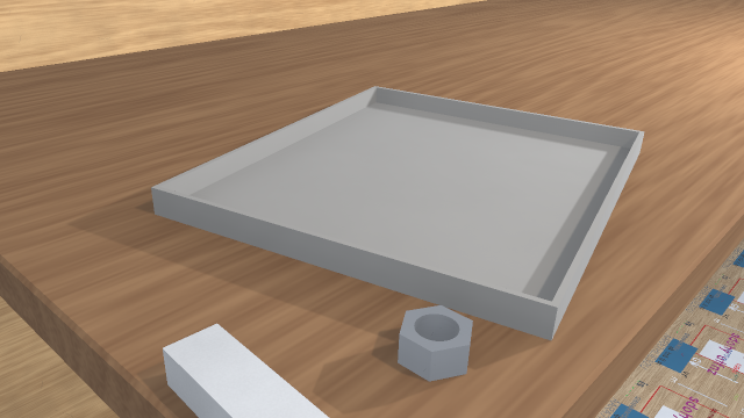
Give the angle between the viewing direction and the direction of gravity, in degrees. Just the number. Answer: 64
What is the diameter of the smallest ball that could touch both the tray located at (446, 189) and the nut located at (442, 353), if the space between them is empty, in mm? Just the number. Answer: 19
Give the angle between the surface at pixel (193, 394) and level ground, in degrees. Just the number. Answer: 90
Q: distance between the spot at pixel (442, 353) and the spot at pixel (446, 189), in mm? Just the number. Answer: 165
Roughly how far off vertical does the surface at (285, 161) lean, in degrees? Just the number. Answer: 90
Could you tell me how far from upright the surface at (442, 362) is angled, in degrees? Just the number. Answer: 0
